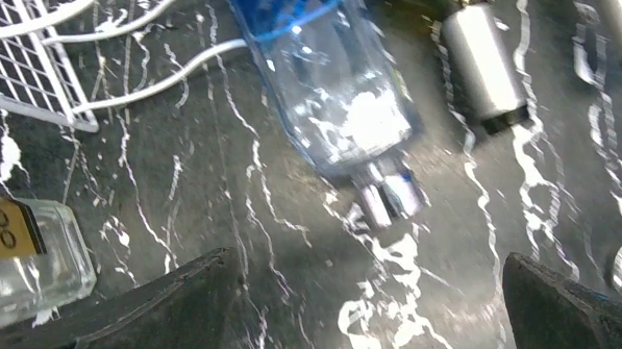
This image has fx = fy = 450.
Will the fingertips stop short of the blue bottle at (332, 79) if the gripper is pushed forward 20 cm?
no
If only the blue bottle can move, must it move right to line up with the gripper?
yes
